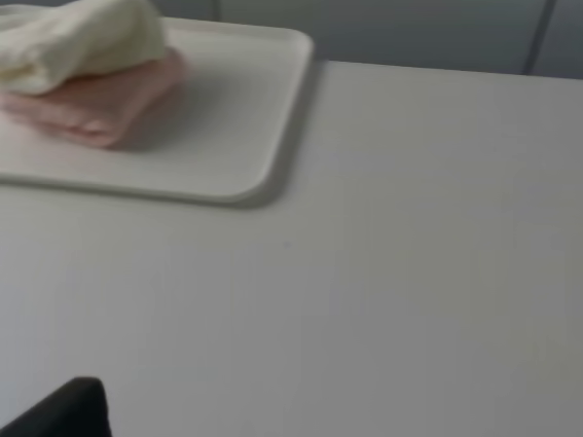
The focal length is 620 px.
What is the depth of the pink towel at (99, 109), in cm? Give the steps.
Physical span ≈ 6.0 cm
Edges: (91, 77), (109, 146)
Span in pixels = √((109 − 91)² + (146 − 77)²) = 71 px
Depth = focal length × physical span ÷ span in pixels = 620 × 6.0 ÷ 71 = 52.4 cm
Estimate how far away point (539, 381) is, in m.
0.408
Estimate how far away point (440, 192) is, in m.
0.521
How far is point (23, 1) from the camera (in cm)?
70.8
